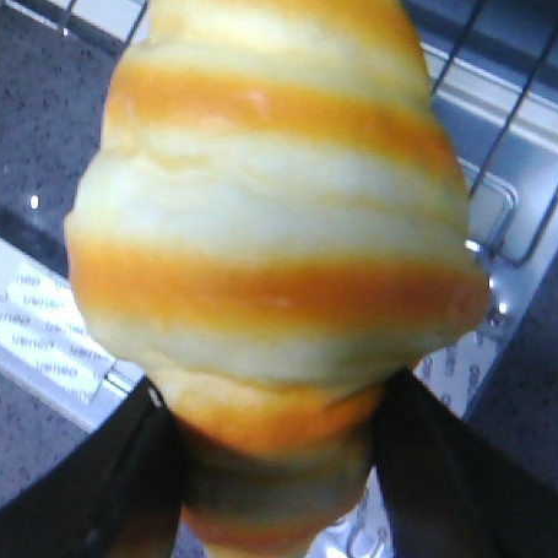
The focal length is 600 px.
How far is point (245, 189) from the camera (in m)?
0.079
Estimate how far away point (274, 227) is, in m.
0.078
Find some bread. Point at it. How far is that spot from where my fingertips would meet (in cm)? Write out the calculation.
Where the fingertips would meet: pixel (279, 415), depth ~ 11.7 cm
Bread: pixel (265, 223), depth ~ 7.8 cm
Forward = object depth - fingertip depth = 7.8 - 11.7 = -3.9 cm
Right of the fingertips ~ -0.3 cm
Down from the fingertips ~ -3.5 cm
Straight-line distance = sqrt(forward**2 + right**2 + down**2) = sqrt((-3.9)**2 + (-0.3)**2 + (-3.5)**2) = 5.2 cm
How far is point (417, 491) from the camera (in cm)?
7.3
